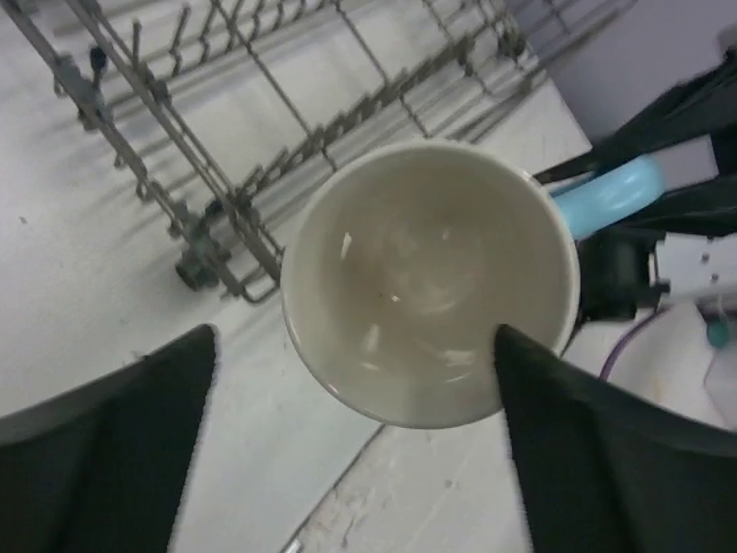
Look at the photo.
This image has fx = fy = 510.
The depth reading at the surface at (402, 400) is 16.6cm.
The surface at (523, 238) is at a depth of 15.8cm.
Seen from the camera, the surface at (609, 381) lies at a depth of 64.2cm.
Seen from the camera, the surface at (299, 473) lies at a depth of 42.1cm.
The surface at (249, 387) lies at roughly 41.0cm from the camera.
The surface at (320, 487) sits 42.8cm from the camera.
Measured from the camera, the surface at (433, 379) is 17.0cm away.
